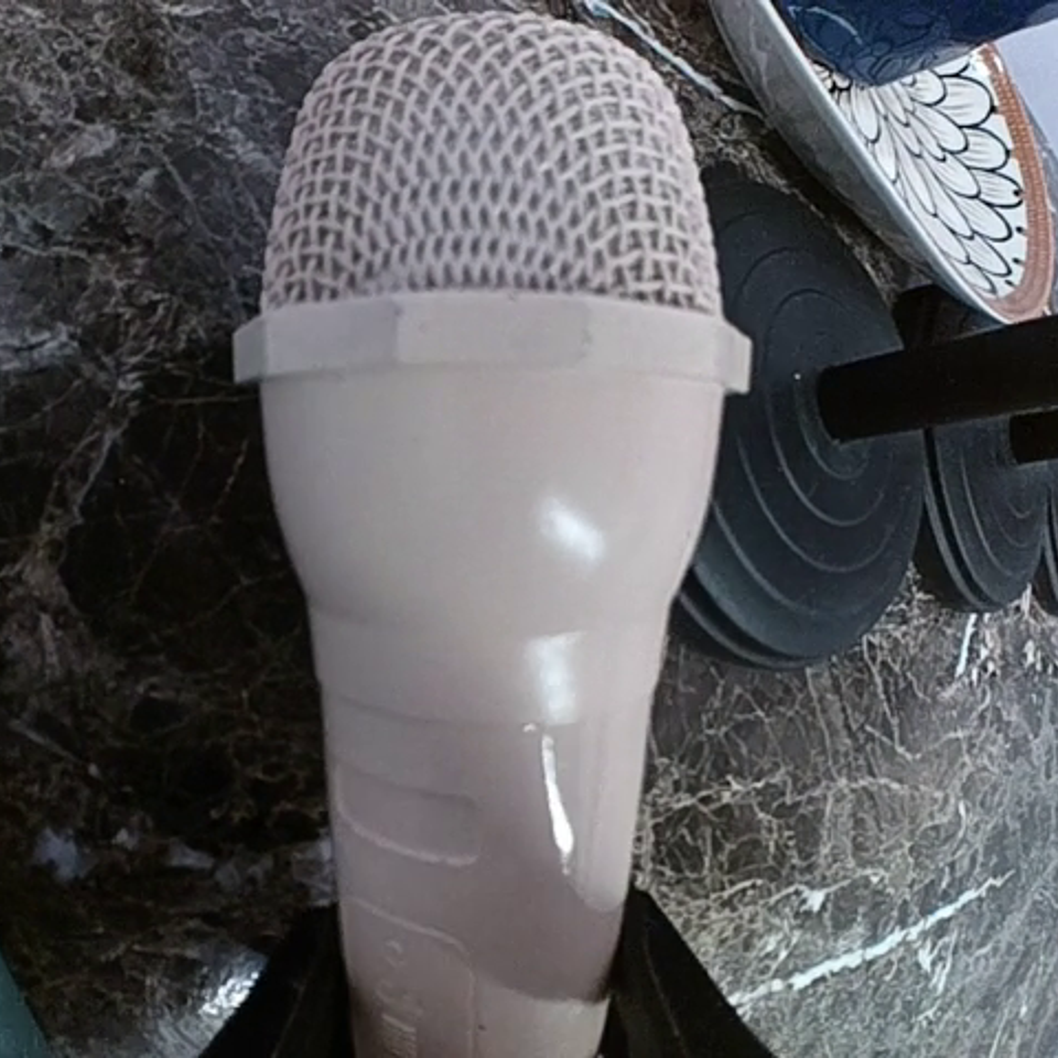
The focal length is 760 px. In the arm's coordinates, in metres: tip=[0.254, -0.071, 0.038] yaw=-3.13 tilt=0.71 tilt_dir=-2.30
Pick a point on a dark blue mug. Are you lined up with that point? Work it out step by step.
Dark blue mug: pixel (878, 42)
Going straight down, the gripper lands at: (478, 932)
Offset right in the image ≈ 0.132 m
Offset up in the image ≈ 0.197 m
Image right, in the arm's axes = (cos(yaw), sin(yaw)) = (cos(-3.13), sin(-3.13)) = (-1.000, -0.012)
Image up, in the arm's axes = (-sin(yaw), cos(yaw)) = (0.012, -1.000)
Move = offset right * image right + offset up * image up = 0.132 * (-1.000, -0.012) + 0.197 * (0.012, -1.000) = (-0.130, -0.199) m
New position = tip + move = (0.254, -0.071) + (-0.130, -0.199) = (0.124, -0.270) m
Length of the move = sqrt((-0.130)^2 + (-0.199)^2) = 0.238 m
Lined up (within 0.02 m)? 0.238 >= 0.02, so no
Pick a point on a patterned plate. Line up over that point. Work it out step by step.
Patterned plate: pixel (931, 155)
Going straight down, the gripper lands at: (478, 932)
Offset right in the image ≈ 0.205 m
Offset up in the image ≈ 0.200 m
Image right, in the arm's axes = (cos(yaw), sin(yaw)) = (cos(-3.13), sin(-3.13)) = (-1.000, -0.012)
Image up, in the arm's axes = (-sin(yaw), cos(yaw)) = (0.012, -1.000)
Move = offset right * image right + offset up * image up = 0.205 * (-1.000, -0.012) + 0.200 * (0.012, -1.000) = (-0.203, -0.202) m
New position = tip + move = (0.254, -0.071) + (-0.203, -0.202) = (0.051, -0.273) m
Length of the move = sqrt((-0.203)^2 + (-0.202)^2) = 0.286 m
Lined up to begin with (within 0.02 m)? 0.286 >= 0.02, so no
